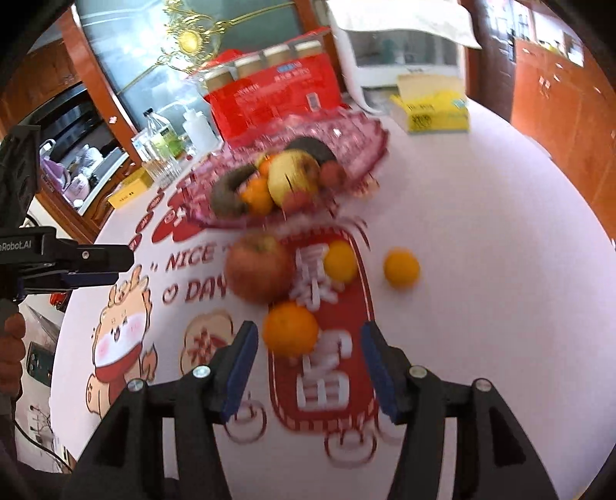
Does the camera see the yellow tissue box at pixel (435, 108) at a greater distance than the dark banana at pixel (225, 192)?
Yes

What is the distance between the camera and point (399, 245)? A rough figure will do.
Approx. 23 cm

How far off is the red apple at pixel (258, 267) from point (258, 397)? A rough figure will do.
Approx. 11 cm

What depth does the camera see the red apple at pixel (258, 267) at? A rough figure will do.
Approx. 19 cm

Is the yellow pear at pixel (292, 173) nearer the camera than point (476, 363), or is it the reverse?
Point (476, 363)

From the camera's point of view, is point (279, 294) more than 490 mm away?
No

